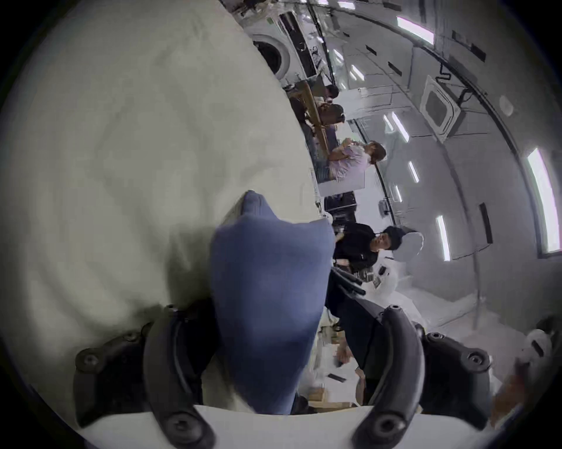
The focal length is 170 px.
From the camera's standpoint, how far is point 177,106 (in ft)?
0.282

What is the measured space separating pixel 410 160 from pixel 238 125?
275.91 inches

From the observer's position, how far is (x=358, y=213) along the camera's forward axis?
18.913 feet

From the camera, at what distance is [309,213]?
1.570 feet

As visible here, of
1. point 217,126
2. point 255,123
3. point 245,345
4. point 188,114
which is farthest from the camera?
point 255,123

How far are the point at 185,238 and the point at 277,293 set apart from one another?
0.062m

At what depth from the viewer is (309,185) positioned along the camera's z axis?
617 millimetres

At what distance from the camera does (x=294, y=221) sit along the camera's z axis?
0.316 m

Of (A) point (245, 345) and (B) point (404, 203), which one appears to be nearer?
(A) point (245, 345)

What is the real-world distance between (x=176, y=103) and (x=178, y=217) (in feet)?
0.281

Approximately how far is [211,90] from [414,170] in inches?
274.22

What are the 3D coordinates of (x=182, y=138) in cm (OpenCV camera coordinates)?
(-6.8, -5.9, 9.2)

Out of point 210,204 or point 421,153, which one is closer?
point 210,204

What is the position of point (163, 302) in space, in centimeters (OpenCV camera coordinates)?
(-6.1, 4.0, 6.6)

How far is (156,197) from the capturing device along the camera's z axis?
7.3 cm

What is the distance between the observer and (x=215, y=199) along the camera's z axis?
0.119 meters

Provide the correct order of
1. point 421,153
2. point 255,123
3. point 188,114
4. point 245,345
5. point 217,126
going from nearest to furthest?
1. point 245,345
2. point 188,114
3. point 217,126
4. point 255,123
5. point 421,153

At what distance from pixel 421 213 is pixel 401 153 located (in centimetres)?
236.6

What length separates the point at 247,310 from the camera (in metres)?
0.073

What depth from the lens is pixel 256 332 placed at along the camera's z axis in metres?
0.071

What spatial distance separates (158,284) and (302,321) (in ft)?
0.261

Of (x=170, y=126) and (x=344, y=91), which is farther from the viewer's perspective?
(x=344, y=91)

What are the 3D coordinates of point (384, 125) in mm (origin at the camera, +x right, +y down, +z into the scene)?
(4235, -4071, 5179)
